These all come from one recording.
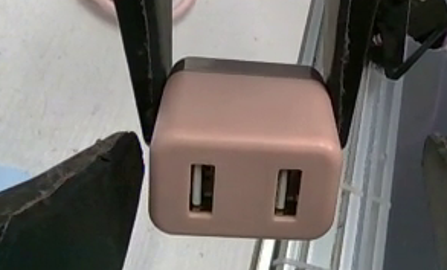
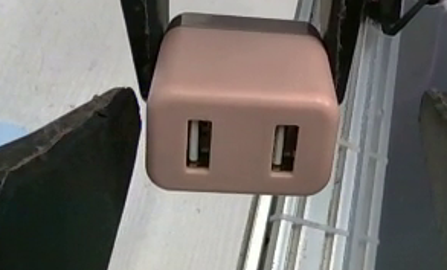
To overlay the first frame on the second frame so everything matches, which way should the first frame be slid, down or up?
up
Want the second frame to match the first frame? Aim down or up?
up
